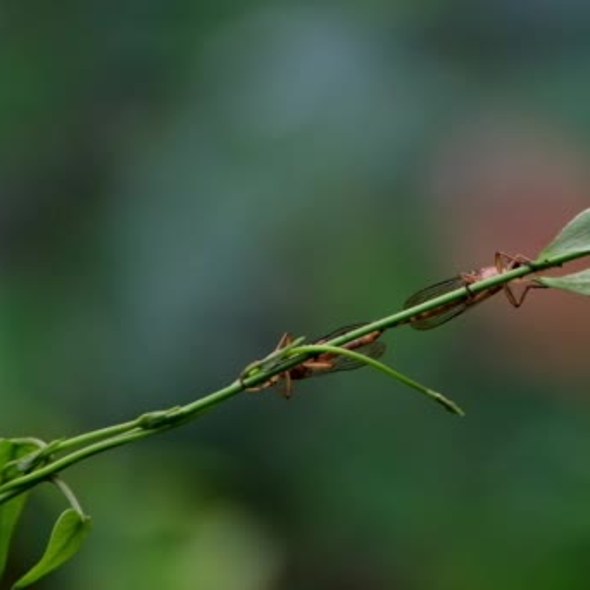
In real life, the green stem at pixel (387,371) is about 2 centimeters long.
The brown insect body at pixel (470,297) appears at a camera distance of 25 centimeters.
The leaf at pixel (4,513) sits 25 centimeters from the camera.
